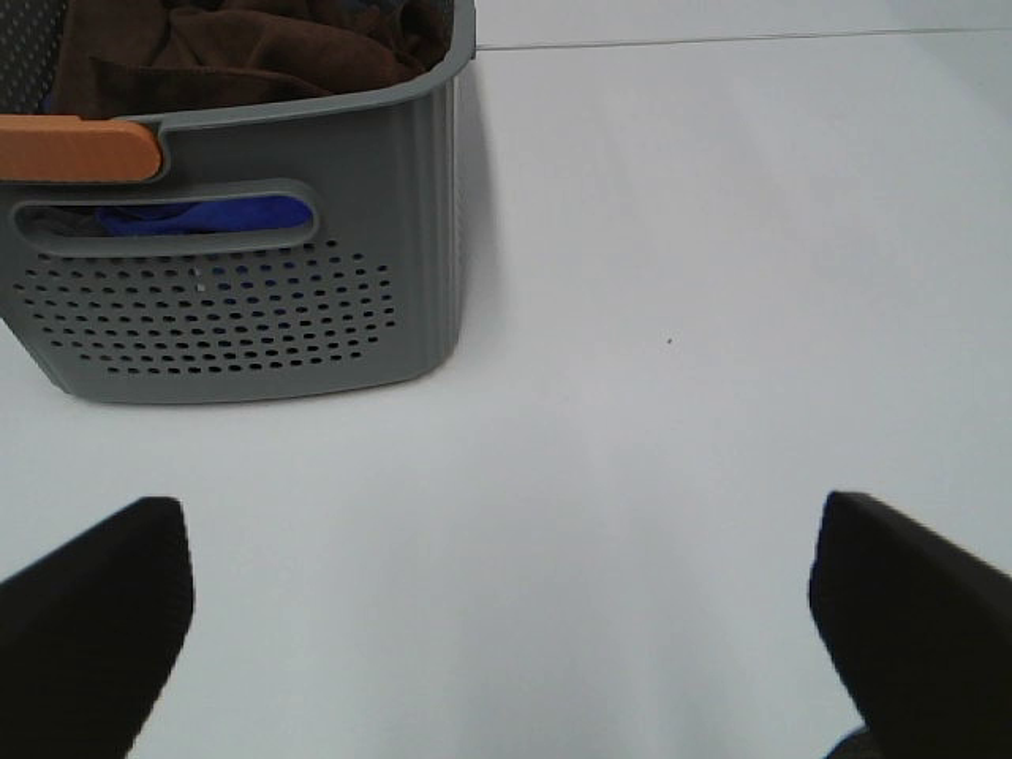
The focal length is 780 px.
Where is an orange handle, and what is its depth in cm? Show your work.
Position in the image: (43, 149)
Edges: (80, 119), (80, 181)
Apparent size = 181 - 119 = 62 px
Actual size ~ 2.4 cm
Distance from the camera = focal length * actual size / apparent size = 780 * 2.4 / 62 = 30.2 cm
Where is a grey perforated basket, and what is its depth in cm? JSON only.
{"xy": [342, 301], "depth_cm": 38.4}
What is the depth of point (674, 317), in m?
0.487
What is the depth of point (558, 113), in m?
0.633
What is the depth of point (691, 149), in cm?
60.3
